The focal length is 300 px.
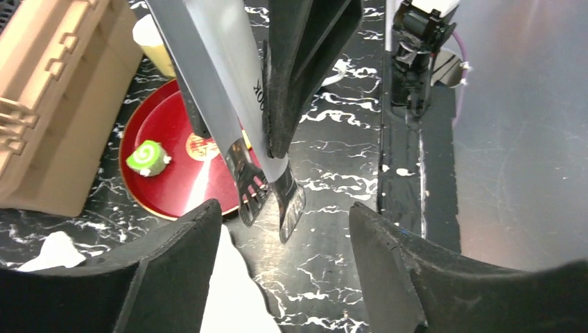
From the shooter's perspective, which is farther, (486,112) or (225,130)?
(486,112)

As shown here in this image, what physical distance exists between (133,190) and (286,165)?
1.441 feet

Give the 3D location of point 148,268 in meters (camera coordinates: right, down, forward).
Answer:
(-0.034, 0.024, 0.072)

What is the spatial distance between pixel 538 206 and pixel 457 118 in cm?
18.5

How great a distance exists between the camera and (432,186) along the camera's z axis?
0.488 m

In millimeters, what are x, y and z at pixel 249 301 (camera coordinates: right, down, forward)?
(-57, 190, 430)

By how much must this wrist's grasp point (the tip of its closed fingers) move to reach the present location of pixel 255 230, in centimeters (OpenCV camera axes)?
(-5.1, 8.1, 33.7)

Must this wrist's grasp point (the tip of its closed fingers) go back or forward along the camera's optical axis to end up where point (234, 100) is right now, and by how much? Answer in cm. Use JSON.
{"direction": "back", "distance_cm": 3.9}

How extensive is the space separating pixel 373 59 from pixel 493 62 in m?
0.227

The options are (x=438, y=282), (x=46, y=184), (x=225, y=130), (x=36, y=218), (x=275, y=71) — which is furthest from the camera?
(x=36, y=218)

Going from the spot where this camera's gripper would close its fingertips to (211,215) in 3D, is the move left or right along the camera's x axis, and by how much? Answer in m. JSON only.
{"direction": "left", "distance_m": 0.031}

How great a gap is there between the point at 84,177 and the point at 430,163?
1.982 feet

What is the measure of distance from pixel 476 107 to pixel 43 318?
63.3cm

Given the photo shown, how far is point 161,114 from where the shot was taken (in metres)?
0.587

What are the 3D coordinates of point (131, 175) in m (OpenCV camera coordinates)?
(-0.279, 0.011, 0.529)

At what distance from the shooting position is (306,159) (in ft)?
1.728

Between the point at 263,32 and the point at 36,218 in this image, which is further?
the point at 263,32

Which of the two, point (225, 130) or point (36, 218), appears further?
point (36, 218)

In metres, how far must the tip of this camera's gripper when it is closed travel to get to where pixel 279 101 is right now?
0.054

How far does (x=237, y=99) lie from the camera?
11.0cm

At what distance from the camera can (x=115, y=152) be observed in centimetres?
56.9

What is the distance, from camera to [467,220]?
46.3 cm

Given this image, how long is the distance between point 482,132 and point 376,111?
0.183 meters

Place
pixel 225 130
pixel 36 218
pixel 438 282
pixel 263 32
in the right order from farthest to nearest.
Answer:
pixel 263 32 → pixel 36 218 → pixel 225 130 → pixel 438 282

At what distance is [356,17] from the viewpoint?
0.138 metres

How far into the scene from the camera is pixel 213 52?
0.096m

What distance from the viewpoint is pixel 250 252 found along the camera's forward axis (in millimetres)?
474
